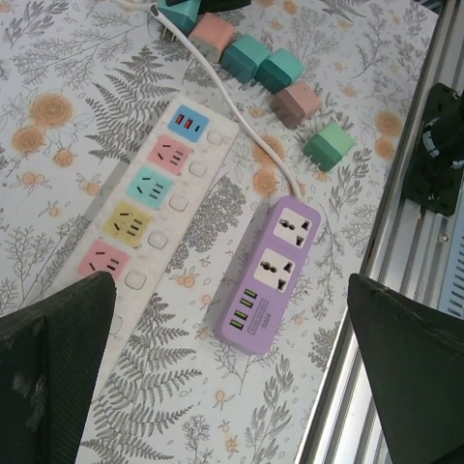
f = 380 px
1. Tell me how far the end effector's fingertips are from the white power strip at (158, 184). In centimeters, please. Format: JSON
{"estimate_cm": 23}
